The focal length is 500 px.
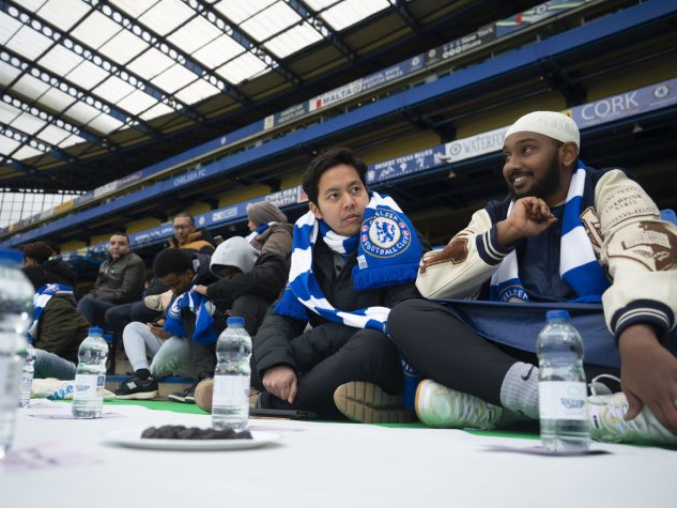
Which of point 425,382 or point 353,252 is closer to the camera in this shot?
point 425,382

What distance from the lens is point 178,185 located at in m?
14.0

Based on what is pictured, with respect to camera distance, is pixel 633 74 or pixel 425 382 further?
pixel 633 74

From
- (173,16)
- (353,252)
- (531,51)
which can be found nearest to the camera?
(353,252)

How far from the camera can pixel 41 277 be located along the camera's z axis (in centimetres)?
391

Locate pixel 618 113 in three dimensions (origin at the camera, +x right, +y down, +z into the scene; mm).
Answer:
(3811, -1907, 6970)

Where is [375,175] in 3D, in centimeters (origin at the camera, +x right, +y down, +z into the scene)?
(71, -149, 959)

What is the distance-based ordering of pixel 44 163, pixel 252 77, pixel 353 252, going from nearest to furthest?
pixel 353 252 → pixel 252 77 → pixel 44 163

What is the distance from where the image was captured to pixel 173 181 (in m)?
14.2

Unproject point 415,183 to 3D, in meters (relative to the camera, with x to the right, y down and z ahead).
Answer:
(1.44, -1.32, 9.47)

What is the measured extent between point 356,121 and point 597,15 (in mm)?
4478

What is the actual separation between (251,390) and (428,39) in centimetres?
1104

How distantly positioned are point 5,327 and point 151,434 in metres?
0.30

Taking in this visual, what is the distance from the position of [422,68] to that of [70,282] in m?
7.79

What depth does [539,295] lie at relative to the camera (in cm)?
148

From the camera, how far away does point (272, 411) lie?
170 cm

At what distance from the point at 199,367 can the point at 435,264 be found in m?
2.13

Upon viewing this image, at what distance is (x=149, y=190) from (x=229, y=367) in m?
14.8

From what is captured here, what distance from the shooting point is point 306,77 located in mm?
13045

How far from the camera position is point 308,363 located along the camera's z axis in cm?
180

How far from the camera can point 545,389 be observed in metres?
0.89

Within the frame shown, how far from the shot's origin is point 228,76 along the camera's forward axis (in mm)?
13027

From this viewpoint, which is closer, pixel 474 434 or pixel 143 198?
pixel 474 434
